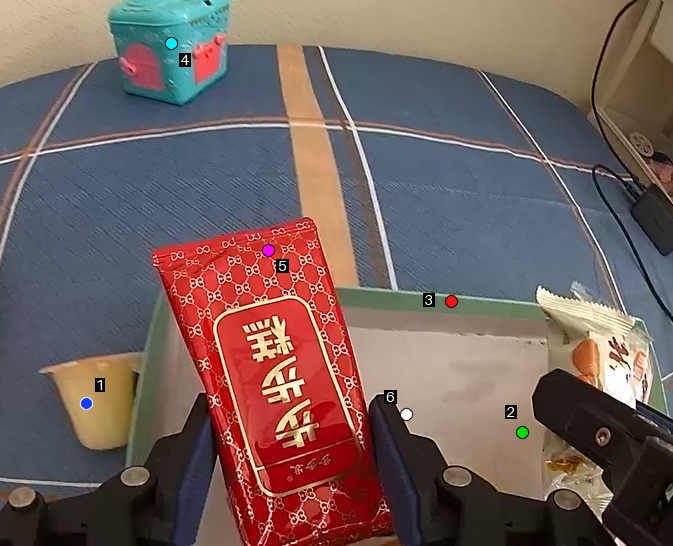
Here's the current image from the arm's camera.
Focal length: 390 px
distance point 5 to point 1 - 9cm
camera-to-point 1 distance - 12cm
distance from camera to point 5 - 13cm
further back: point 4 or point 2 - point 4
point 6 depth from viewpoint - 17cm
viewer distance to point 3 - 18cm
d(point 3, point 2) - 8cm
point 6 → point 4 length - 27cm
